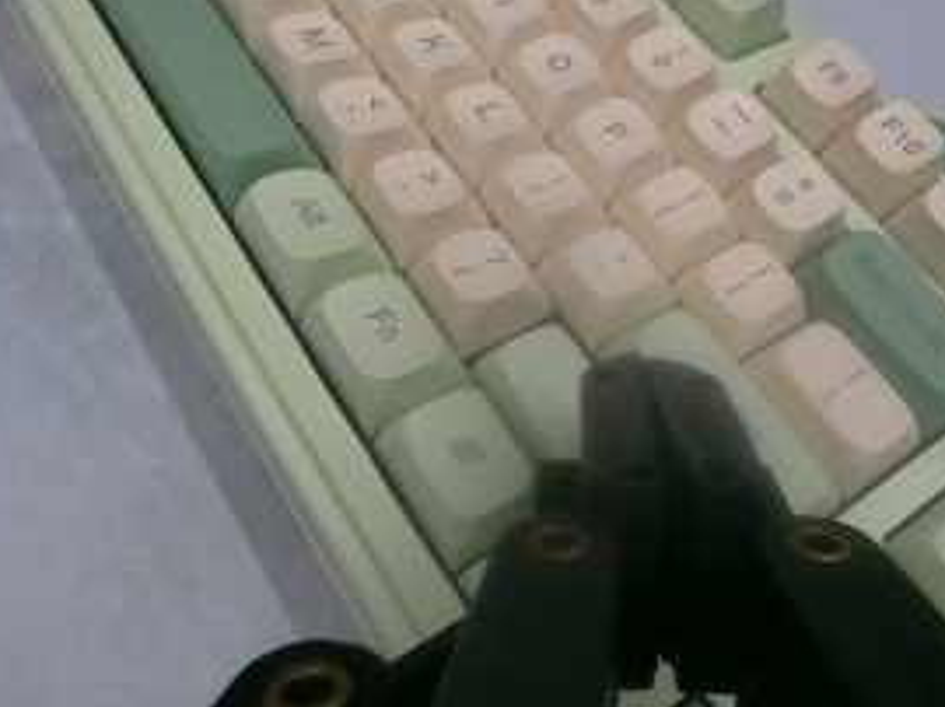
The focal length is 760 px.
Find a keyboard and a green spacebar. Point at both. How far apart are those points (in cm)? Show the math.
Keyboard: pixel (477, 183), depth ≈ 13.1 cm
Green spacebar: pixel (243, 138), depth ≈ 12.3 cm
Gap across the image ≈ 3.7 cm
Depth gap = 13.1 - 12.3 = 0.8 cm
Straight-line distance = √(gap across the image² + depth gap²) = √(3.7² + 0.8²) = 3.8 cm
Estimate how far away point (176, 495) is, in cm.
12.1
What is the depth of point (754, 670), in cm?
7.3
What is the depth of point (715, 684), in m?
0.078
